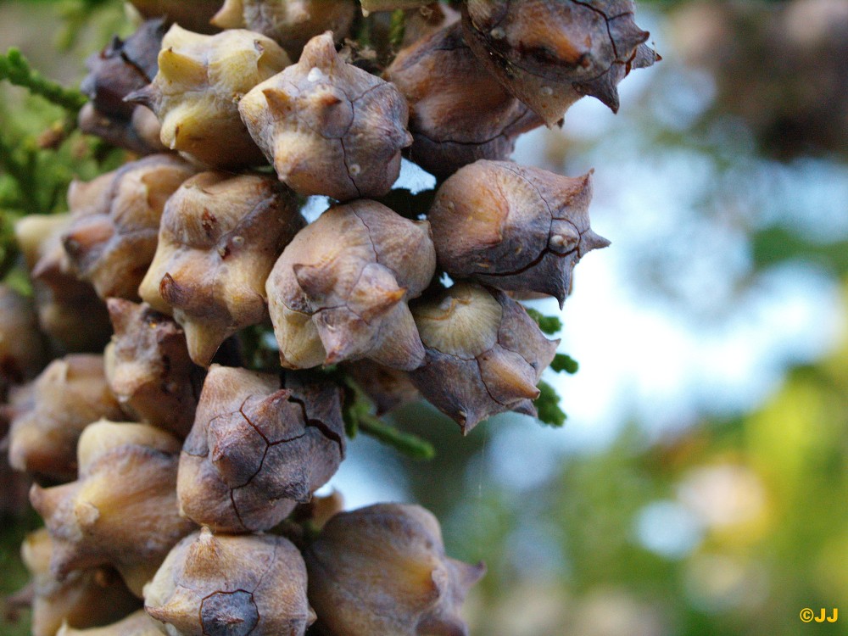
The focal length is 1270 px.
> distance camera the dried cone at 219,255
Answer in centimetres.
10.7
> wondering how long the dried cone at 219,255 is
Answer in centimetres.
1.6
